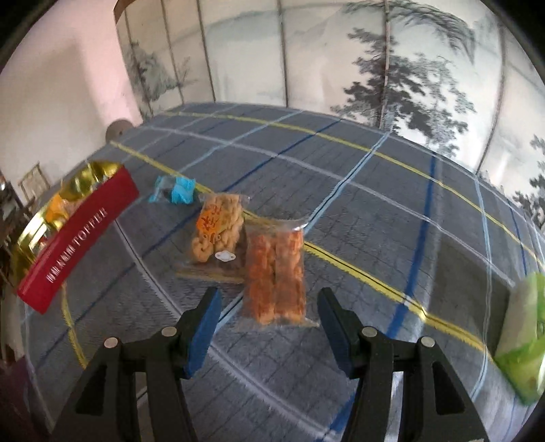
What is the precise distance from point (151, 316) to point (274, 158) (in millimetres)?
235

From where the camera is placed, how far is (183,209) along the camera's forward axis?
0.22 meters

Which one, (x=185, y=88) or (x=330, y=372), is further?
(x=185, y=88)

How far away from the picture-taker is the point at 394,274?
143 mm

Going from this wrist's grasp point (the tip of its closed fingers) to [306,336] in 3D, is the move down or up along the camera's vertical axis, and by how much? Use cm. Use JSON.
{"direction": "down", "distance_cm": 2.8}

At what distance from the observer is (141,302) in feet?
0.47

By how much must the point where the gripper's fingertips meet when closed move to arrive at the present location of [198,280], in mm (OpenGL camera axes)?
(-57, 1, -28)

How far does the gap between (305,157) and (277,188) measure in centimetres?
8.1

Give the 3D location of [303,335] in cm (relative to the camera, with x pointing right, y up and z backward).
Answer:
(2.3, -6.4, -12.2)

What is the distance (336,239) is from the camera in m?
0.17

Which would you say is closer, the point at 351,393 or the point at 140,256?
the point at 351,393

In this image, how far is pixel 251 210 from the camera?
204 millimetres

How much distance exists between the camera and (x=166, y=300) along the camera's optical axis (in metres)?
0.14

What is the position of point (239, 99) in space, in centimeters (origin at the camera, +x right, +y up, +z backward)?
(-17.0, 78.6, -102.2)

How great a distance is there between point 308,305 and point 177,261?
11.5 centimetres

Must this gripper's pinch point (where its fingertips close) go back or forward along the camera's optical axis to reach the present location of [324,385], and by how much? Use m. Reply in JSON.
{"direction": "back", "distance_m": 0.032}

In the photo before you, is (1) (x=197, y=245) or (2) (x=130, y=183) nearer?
(1) (x=197, y=245)

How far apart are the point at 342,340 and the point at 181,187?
0.703 feet

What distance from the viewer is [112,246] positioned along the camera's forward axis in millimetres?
188

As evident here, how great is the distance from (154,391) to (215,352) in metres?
0.08

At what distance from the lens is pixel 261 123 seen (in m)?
0.37

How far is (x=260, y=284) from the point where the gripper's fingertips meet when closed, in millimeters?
9

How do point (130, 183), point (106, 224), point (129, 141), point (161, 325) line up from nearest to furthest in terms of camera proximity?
point (161, 325) < point (106, 224) < point (130, 183) < point (129, 141)

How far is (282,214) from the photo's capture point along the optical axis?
0.648ft

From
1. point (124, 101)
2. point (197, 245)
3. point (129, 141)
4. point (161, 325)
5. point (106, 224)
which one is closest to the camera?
point (161, 325)

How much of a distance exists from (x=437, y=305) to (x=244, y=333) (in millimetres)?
150

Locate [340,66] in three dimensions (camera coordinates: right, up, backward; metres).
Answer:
(0.290, 0.684, -0.601)
